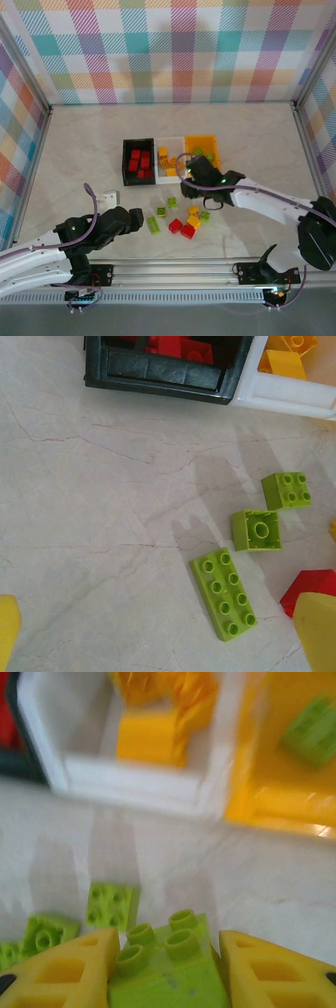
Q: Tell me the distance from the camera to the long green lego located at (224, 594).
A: Approximately 8.2 inches.
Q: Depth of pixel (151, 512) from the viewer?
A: The depth is 8.5 inches.
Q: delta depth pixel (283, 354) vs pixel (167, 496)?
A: About 1.4 inches further away.
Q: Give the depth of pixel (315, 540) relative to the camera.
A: Approximately 10.3 inches.
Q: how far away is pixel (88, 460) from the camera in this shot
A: Approximately 8.2 inches.
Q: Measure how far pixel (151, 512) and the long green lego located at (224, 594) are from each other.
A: ~3.2 inches
